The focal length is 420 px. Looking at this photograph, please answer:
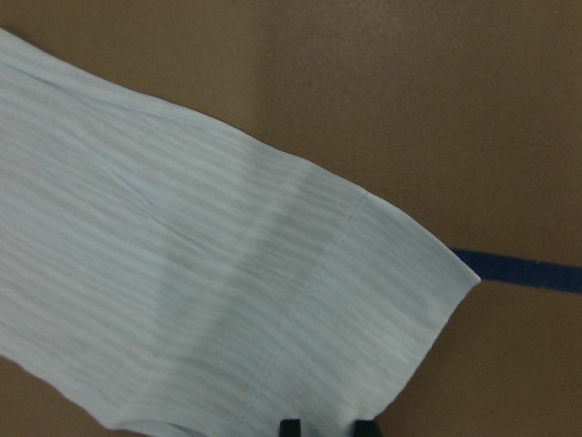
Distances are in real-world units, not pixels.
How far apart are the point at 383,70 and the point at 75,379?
6.66 inches

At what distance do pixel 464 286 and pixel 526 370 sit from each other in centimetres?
3.9

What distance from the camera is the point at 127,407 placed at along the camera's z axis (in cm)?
16.3

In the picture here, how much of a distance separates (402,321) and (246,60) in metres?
0.12

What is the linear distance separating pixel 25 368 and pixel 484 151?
0.20m

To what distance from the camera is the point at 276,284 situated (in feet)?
0.53

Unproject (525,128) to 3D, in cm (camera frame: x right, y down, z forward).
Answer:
(8.7, -3.3, 15.7)

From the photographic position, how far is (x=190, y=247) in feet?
0.54

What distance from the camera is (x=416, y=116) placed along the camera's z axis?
0.521ft

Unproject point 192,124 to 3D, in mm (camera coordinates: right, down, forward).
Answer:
(-39, -36, 163)

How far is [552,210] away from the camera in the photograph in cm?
15.7

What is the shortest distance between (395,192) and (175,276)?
9.0 centimetres

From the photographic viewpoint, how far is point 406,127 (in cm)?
15.9

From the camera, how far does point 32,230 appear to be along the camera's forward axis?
6.55 inches

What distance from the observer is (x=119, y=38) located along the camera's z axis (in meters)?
0.16

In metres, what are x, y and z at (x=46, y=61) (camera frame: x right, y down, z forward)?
(-0.097, -0.062, 0.166)

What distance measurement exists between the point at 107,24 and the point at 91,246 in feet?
0.29

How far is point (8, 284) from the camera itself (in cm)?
16.7
